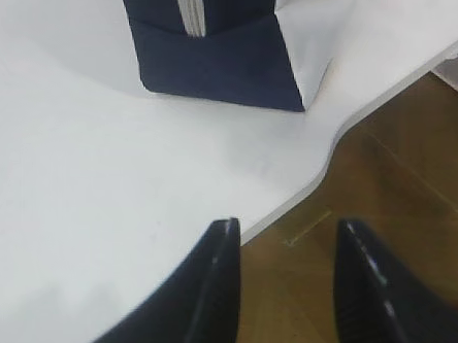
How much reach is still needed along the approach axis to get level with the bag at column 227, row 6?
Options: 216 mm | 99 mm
216 mm

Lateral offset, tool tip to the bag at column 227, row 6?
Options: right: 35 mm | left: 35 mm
left: 35 mm

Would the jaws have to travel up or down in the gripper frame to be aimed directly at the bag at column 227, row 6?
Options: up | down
up

